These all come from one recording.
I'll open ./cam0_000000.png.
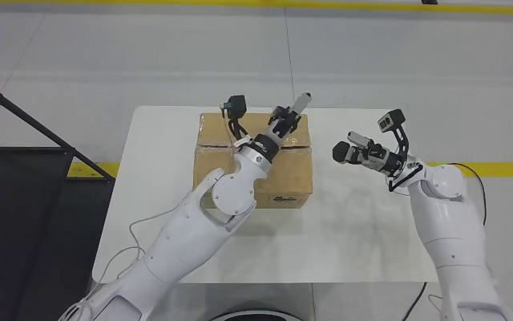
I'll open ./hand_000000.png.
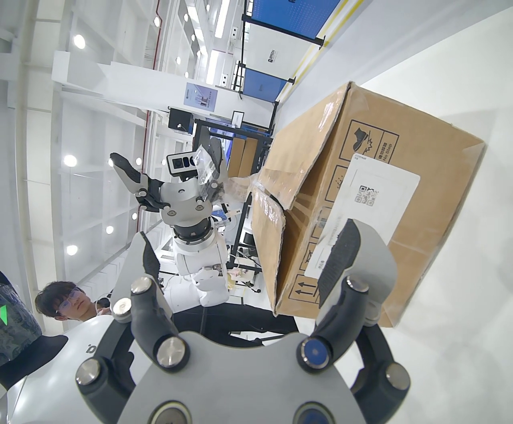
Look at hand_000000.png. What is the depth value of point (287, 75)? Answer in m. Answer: 3.772 meters
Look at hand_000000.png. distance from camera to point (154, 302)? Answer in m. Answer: 0.073 meters
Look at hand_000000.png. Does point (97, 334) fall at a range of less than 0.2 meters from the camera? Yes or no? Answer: no
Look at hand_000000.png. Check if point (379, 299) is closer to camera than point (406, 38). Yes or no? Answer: yes
